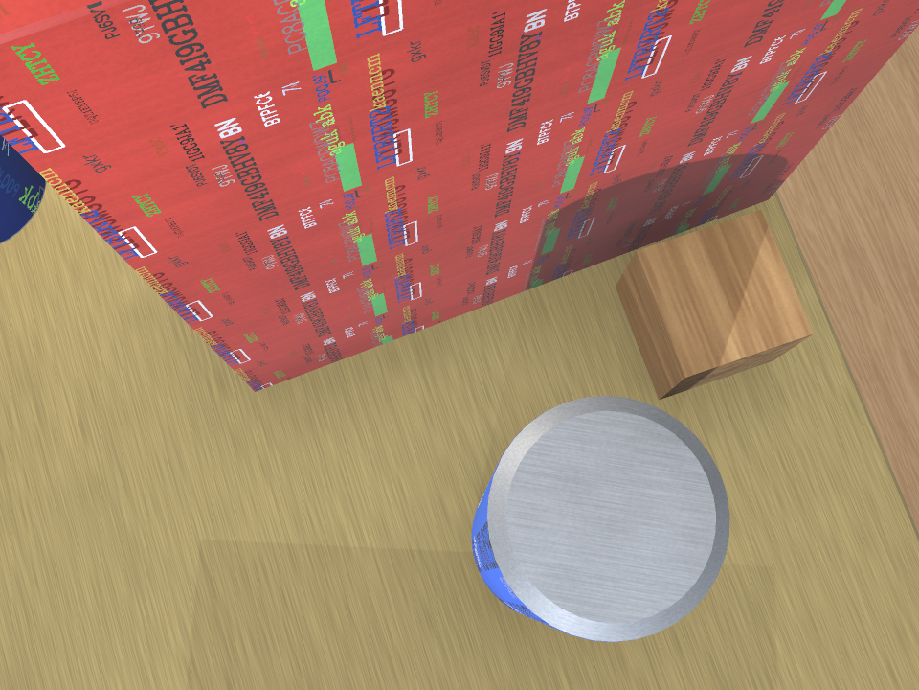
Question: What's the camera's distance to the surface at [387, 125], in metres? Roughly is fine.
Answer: 0.20m.

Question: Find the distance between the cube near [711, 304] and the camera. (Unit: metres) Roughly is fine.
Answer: 0.34m.

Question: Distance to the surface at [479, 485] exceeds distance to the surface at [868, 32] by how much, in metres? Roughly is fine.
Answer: 0.11m.

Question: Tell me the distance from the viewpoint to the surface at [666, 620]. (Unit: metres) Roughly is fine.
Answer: 0.23m.

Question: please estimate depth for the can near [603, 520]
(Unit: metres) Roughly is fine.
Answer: 0.23m.

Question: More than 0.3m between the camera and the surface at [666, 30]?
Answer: No.

